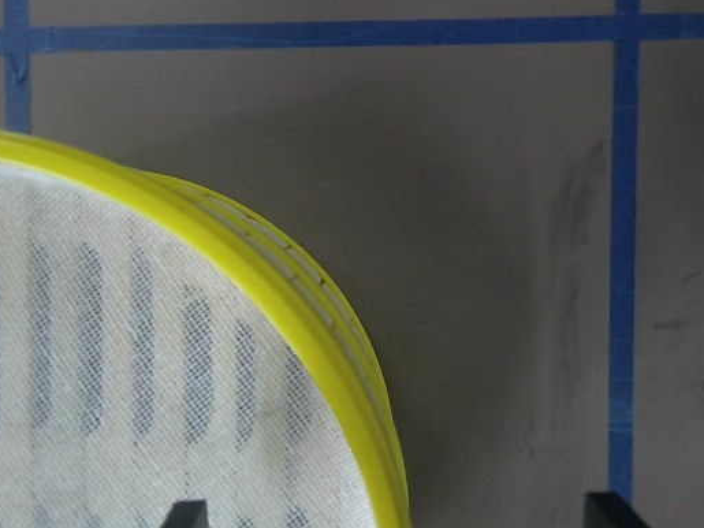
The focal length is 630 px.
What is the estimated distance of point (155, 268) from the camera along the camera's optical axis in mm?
163

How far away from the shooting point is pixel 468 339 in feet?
0.833

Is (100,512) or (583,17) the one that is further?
(583,17)

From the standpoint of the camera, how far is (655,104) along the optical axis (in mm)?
250

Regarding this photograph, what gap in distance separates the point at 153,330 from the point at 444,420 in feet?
0.442

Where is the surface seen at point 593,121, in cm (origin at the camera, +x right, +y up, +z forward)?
(9.5, 5.6, 25.0)

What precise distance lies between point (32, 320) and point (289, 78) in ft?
0.445

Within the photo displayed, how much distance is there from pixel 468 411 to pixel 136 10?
0.207 meters

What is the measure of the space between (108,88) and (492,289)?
17.2 cm

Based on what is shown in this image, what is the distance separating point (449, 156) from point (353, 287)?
6.4 centimetres

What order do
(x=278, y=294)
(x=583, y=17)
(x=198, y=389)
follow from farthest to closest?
(x=583, y=17) → (x=198, y=389) → (x=278, y=294)

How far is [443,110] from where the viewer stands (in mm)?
250

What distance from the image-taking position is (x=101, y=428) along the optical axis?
6.65 inches

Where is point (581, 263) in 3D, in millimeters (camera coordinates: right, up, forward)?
(92, 0, 252)

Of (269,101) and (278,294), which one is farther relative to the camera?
(269,101)

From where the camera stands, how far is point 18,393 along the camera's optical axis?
0.553 feet

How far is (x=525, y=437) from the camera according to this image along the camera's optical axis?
0.255 m

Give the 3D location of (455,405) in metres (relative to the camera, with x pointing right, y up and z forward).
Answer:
(0.042, -0.057, 0.255)

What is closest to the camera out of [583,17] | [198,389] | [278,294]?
[278,294]

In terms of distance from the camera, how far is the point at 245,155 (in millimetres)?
251

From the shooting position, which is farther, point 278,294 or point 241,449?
point 241,449

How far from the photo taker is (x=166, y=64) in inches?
9.85

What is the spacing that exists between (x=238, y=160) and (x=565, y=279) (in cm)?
13.9
